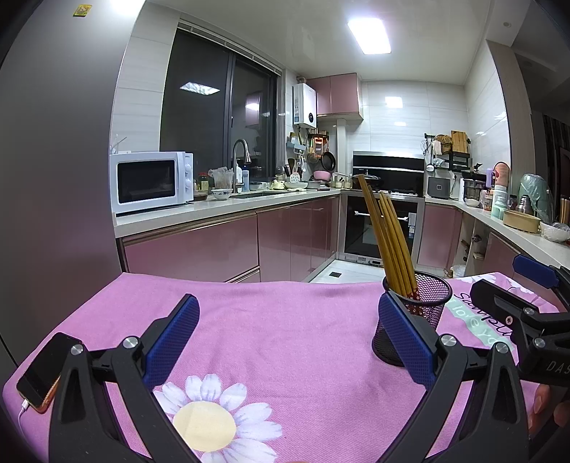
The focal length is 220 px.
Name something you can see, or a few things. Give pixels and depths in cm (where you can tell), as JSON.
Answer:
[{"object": "microwave", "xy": [151, 182], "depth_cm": 78.1}, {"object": "pink flowered cloth", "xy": [272, 334], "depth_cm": 27.2}, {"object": "phone", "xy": [43, 370]}]

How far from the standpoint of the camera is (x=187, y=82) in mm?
1198

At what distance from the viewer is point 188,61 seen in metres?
1.139

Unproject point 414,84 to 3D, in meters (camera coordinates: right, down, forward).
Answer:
(1.501, -1.714, 1.842)

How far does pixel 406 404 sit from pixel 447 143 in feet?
8.384

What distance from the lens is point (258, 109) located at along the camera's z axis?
1.949 meters

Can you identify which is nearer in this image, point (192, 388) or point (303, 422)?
point (303, 422)

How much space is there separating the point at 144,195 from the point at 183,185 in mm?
190

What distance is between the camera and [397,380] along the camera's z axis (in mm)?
177

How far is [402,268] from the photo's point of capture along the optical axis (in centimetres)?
23.8

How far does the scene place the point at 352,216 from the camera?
86.44 inches

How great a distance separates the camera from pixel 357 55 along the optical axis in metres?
1.620

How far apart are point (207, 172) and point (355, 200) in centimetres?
142.6

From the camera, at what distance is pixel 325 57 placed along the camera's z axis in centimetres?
173.9

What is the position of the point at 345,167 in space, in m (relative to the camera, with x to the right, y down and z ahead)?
(0.719, -0.763, 2.504)

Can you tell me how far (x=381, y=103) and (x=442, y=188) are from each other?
1.241 meters

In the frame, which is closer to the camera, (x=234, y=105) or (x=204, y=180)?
(x=204, y=180)

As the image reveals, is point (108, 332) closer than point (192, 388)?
No
